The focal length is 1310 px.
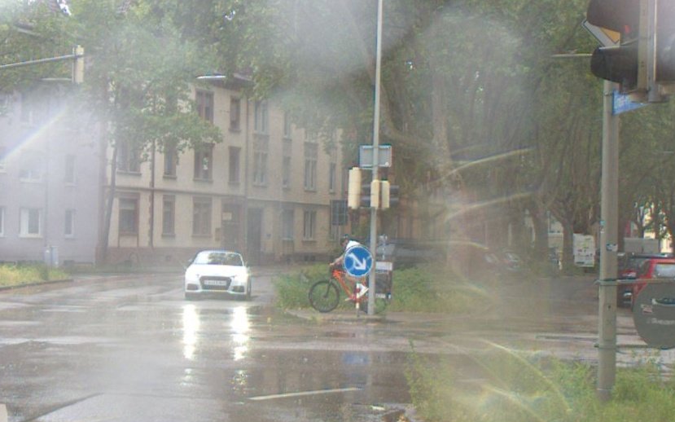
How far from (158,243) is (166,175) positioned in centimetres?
394

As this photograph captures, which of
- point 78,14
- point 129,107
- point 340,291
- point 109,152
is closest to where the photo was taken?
point 340,291

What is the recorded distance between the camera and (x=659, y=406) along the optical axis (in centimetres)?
1118

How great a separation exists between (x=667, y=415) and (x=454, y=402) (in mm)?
1650

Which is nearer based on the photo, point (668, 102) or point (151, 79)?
point (668, 102)

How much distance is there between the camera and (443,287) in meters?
35.3

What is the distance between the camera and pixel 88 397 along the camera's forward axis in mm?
11723

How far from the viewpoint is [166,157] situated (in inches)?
3073

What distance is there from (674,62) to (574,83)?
676mm

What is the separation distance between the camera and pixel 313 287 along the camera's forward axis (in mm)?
32496

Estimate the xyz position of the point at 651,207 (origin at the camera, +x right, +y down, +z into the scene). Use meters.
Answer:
(1.72, -0.02, 7.47)

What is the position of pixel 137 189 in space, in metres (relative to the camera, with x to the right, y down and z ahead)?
(-11.54, -1.17, 75.09)

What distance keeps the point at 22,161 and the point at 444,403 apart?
57279mm

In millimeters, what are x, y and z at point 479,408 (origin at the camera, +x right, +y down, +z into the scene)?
(1169, 1554, 10996)

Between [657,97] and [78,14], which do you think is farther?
[78,14]

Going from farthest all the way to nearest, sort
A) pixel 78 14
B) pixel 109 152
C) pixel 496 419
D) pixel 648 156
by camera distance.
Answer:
pixel 109 152
pixel 78 14
pixel 496 419
pixel 648 156

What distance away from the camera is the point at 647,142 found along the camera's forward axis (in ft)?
24.3

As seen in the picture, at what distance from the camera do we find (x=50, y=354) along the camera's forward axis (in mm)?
15417

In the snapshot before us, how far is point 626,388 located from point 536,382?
1105mm

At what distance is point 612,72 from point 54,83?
51.8m

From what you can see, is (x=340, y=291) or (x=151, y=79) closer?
(x=340, y=291)

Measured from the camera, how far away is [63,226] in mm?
68954

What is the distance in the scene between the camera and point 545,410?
34.5 ft
